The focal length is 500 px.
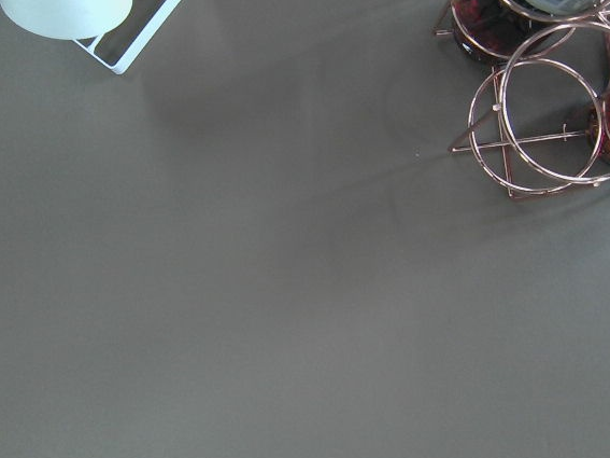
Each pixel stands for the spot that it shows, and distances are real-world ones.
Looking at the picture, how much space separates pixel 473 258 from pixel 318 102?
6.57 inches

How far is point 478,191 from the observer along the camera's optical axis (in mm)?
378

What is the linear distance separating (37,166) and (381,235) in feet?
0.90

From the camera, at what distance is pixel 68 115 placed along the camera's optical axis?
395 millimetres

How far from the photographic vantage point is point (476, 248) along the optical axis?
37.6 cm

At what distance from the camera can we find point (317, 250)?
1.251 ft

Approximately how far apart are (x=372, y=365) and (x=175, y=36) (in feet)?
0.97

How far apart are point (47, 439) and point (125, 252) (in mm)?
153

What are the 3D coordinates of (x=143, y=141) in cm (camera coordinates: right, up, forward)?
(-12.6, 6.8, 39.1)

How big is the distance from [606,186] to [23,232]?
449mm

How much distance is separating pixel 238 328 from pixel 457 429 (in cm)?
18.0

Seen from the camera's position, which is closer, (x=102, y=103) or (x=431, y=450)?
(x=431, y=450)

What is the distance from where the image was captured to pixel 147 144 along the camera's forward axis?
1.283ft

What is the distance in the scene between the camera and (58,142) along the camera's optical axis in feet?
1.29

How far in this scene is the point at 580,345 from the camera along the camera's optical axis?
0.37 m

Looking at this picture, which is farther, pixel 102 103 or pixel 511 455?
pixel 102 103

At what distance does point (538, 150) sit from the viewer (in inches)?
14.82

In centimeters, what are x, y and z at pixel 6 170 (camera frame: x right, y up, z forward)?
(-23.5, 4.6, 39.5)

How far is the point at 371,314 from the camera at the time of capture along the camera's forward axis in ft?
1.24

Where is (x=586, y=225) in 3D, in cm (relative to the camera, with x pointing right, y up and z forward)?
(21.2, 0.2, 37.4)
